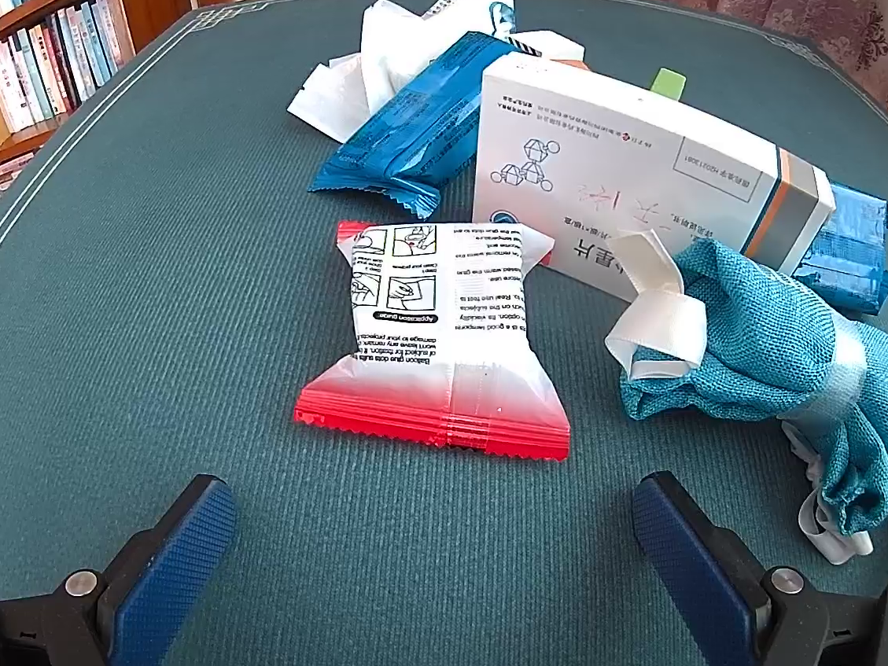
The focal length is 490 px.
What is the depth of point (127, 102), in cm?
26.7
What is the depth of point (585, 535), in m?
0.11
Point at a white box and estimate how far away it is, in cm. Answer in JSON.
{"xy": [636, 179], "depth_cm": 11.6}
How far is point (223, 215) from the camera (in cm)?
18.0
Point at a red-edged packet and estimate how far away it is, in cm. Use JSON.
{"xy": [444, 329], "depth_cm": 11.2}
